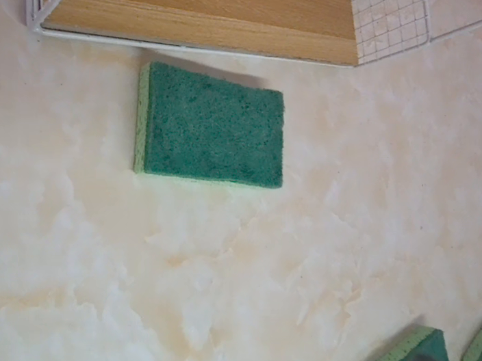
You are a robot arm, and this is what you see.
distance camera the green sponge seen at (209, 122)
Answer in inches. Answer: Around 12.4 in.
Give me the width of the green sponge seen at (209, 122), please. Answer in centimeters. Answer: Around 6.7 cm.
